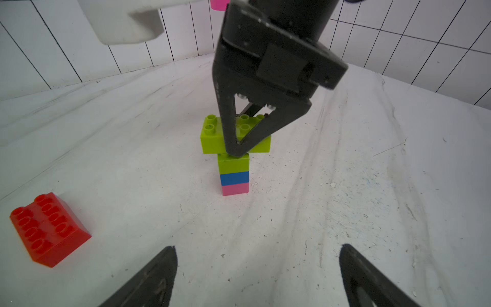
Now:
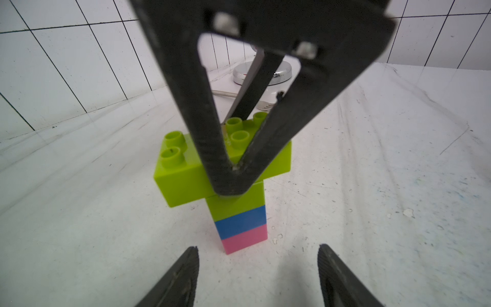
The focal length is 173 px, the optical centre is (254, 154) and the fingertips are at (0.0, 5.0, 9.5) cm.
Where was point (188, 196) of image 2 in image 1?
[212, 149]
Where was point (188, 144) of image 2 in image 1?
[218, 123]
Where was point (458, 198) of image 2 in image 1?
[366, 182]
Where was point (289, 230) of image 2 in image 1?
[261, 181]
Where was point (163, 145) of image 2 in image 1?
[205, 122]
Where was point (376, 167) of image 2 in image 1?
[327, 156]
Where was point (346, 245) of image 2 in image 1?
[291, 193]
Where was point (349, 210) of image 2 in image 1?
[300, 177]
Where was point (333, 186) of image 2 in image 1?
[296, 163]
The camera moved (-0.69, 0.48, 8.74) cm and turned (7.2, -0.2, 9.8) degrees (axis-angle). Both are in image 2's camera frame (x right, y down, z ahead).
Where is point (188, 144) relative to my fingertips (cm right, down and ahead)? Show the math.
In image 1: (218, 123)
Lens distortion: small, but non-square pixels can throw off triangulation
Depth ≈ 8.1 cm
Right of the camera = (x − centre x) × depth ÷ focal length = (188 − 254) × 8.1 ÷ 173 = -3.1 cm
Down from the camera = (y − centre y) × depth ÷ focal length = (144 − 154) × 8.1 ÷ 173 = -0.5 cm
Offset = (right, down, depth) − fingertips = (-3.1, -0.5, 8.1) − (0.0, 5.0, 9.5) = (-3.1, -5.5, -1.4) cm
If I closed now, would that point be between the fingertips? no
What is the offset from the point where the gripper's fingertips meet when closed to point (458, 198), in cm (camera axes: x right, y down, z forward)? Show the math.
In image 1: (366, 182)
Lens distortion: small
Without the rotation = (366, 182) rotated by (-7.2, 0.2, -9.8) degrees = (374, 185)
Shift in x = 374 − 458 = -84 px
Pixels from centre = 374 − 254 = 120 px
Depth = (focal length × move right − pixels from centre × move ahead) ÷ shift = (173 × (-0.69) − 120 × 8.74) ÷ (-84) = (-119.37 − 1048.8) ÷ (-84) = -1168.17 ÷ (-84) = 13.9 cm
Right of the camera ≈ 16.5 cm
Down from the camera ≈ 3.4 cm
Offset = (right, down, depth) − fingertips = (16.5, 3.4, 13.9) − (0.0, 5.0, 9.5) = (16.5, -1.6, 4.4) cm
If I closed now, would that point be between the fingertips? no
